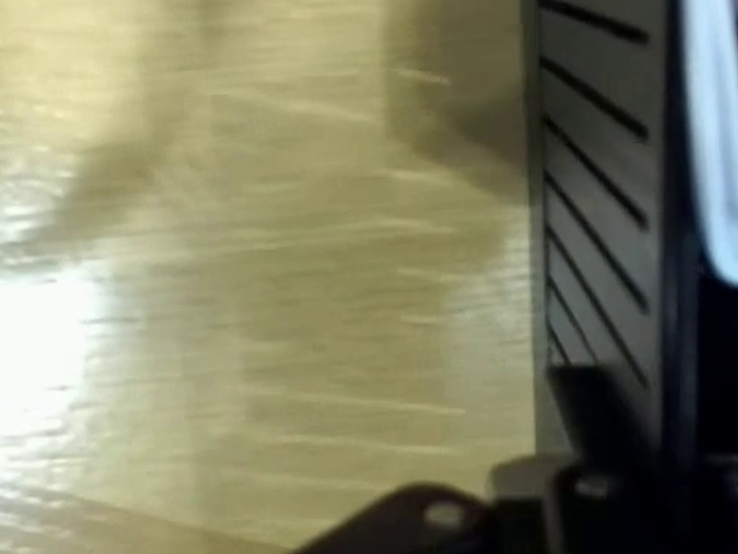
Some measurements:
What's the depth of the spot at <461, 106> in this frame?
Depth: 8.2 inches.

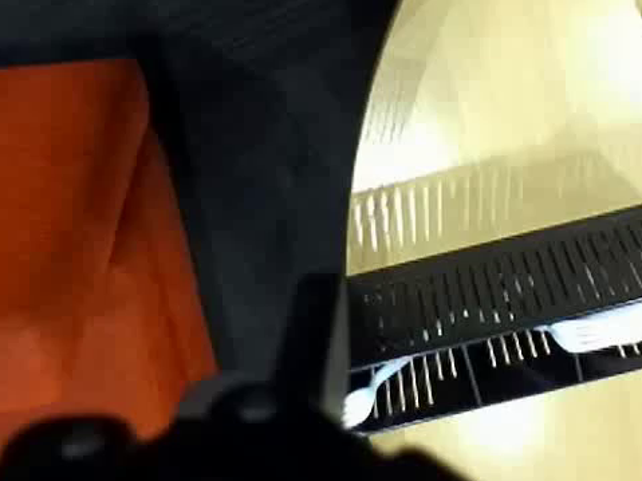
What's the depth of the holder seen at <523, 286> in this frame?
Depth: 27.0 inches.

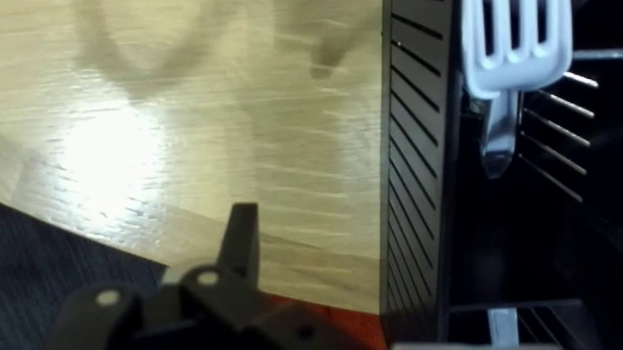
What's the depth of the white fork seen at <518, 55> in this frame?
Depth: 5.9 inches.

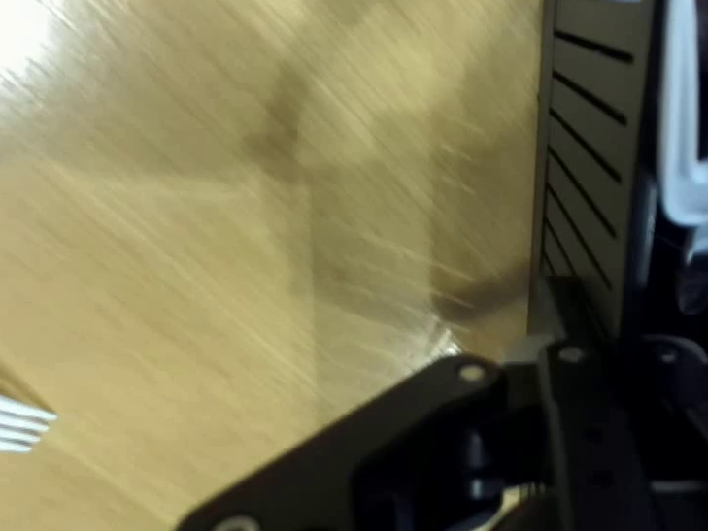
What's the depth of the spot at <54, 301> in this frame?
Depth: 9.2 inches.

